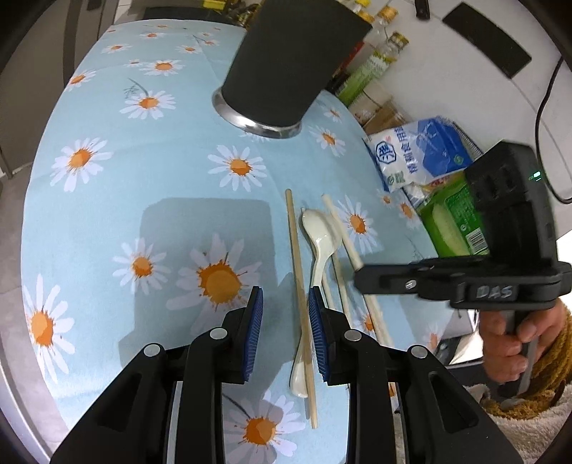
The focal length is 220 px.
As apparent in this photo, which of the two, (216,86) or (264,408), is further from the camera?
(216,86)

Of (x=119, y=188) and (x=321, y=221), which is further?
(x=321, y=221)

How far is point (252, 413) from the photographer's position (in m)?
0.11

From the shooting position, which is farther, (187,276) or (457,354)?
(457,354)

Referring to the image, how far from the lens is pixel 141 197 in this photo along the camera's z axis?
0.13 m

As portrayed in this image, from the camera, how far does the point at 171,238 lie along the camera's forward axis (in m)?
0.13

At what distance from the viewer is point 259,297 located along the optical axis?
11.4 cm

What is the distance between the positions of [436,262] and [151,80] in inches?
14.38

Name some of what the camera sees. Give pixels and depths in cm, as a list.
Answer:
- daisy tablecloth (150, 200): 13.5 cm
- black cylindrical holder (279, 71): 16.0 cm
- green package (453, 221): 27.7 cm
- brown chopstick (296, 250): 17.6 cm
- blue-and-white bag (418, 153): 29.1 cm
- white ceramic spoon (318, 232): 17.7 cm

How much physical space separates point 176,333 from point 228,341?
0.06 metres

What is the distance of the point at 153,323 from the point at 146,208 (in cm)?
7.8

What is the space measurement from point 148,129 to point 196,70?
15.5 cm

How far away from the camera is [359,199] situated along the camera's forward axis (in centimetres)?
24.9

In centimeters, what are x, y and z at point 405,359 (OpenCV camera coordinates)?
(4.5, 4.6, 6.6)

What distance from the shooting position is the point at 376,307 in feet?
0.63

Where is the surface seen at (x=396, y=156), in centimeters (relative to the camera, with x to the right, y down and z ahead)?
(17.2, -13.0, 30.0)

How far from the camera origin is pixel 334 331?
83mm

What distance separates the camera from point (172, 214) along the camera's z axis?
139mm
